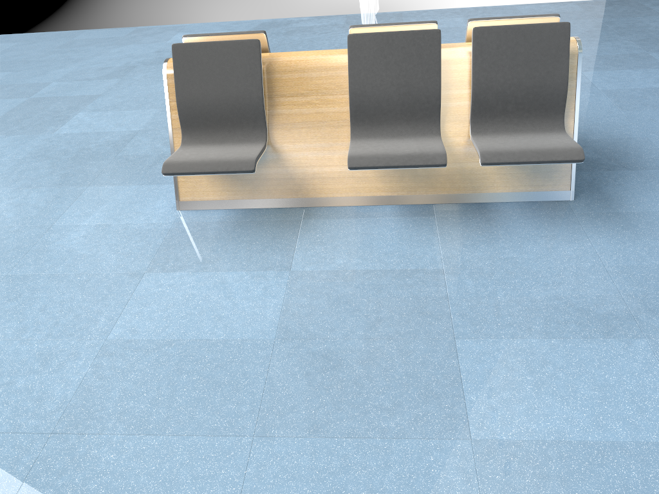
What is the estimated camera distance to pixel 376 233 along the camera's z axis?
9.91ft

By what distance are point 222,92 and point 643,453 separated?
8.40ft

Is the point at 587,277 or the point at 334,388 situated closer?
the point at 334,388

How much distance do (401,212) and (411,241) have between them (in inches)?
12.0

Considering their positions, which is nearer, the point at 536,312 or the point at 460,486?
the point at 460,486

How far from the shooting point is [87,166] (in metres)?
4.03

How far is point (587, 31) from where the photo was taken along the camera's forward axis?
6158 millimetres

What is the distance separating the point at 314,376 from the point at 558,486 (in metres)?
0.91

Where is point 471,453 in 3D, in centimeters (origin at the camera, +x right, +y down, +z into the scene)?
(46, 67, 186)

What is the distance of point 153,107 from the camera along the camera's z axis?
503 cm

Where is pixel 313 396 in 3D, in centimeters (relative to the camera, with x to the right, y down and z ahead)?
(-6, 55, 211)

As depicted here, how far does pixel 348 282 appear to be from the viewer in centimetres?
268

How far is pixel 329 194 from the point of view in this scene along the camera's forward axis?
329 centimetres

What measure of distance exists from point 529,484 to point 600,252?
55.0 inches

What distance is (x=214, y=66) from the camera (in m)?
3.12

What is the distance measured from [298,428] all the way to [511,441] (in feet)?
2.35

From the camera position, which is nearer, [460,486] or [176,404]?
[460,486]

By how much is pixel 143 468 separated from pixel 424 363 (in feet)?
3.52

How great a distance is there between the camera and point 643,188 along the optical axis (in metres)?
3.23

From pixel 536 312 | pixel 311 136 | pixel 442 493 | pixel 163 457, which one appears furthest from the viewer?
pixel 311 136

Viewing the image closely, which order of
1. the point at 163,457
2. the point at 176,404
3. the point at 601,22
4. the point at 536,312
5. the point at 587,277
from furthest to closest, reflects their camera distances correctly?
1. the point at 601,22
2. the point at 587,277
3. the point at 536,312
4. the point at 176,404
5. the point at 163,457

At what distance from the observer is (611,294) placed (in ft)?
8.12

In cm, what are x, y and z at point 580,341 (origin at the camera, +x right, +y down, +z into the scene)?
(99, 37, 225)
